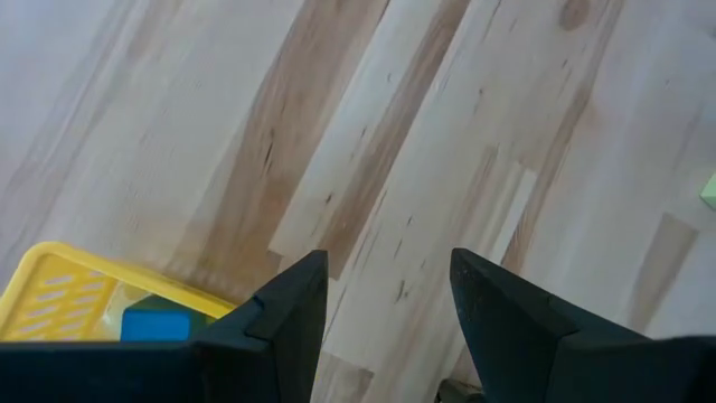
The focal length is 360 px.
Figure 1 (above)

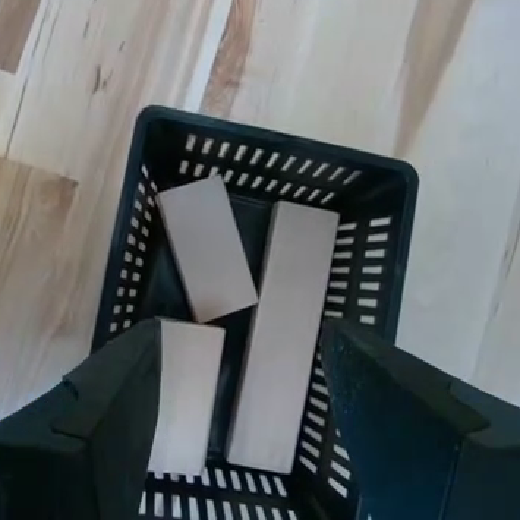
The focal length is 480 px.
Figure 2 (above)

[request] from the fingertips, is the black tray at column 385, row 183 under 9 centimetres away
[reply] no
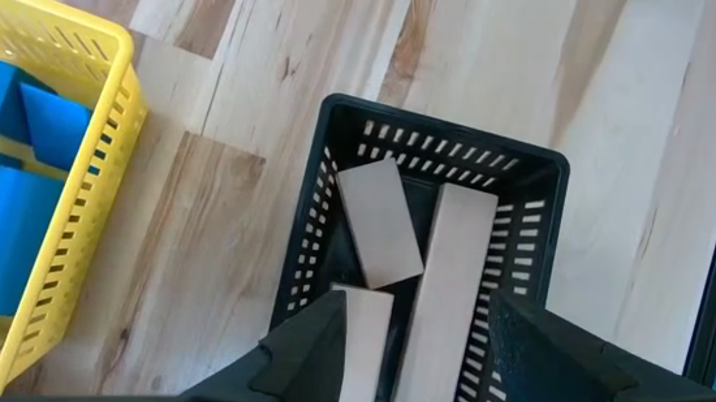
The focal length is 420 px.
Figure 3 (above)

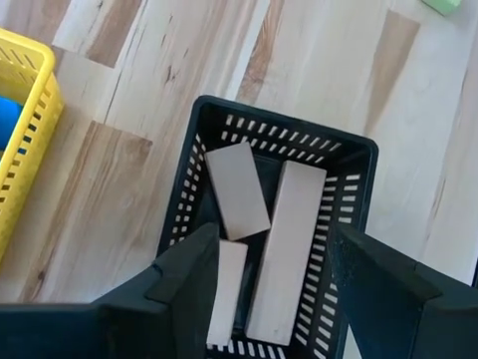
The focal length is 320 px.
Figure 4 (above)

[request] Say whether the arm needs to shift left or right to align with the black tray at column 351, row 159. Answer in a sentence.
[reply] From the hand's current position, the black tray at column 351, row 159 is to the right.
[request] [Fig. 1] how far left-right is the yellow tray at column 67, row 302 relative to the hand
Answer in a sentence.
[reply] I need to move sideways to line up with the yellow tray at column 67, row 302, and the move is 14.4 centimetres to the left.
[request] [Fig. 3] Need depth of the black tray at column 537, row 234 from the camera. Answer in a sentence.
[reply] The camera's distance to the black tray at column 537, row 234 comes out to 19.3 centimetres.
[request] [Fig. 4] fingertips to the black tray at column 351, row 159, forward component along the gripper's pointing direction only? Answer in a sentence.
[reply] The approach-axis offset between the TCP and the black tray at column 351, row 159 is 10.4 centimetres.
